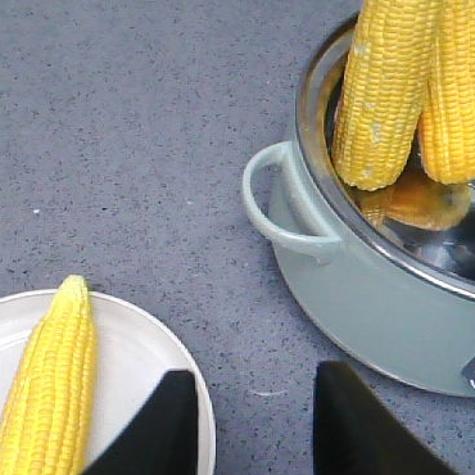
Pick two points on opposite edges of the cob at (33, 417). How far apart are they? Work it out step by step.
Real size ≈ 4.5 cm
Opposite edges: (4, 409), (88, 433)
Size in the image = √((88 − 4)² + (433 − 409)²) = 87 px
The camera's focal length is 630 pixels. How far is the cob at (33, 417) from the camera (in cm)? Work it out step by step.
Distance from the camera = focal length × real size / size in the image = 630 × 4.5 / 87 = 32.6 cm
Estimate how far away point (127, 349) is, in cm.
40.1
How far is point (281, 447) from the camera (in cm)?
38.8
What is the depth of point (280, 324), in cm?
43.1
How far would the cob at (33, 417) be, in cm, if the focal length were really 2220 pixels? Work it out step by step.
Distance from the camera = focal length × real size / size in the image = 2220 × 4.5 / 87 = 114.8 cm
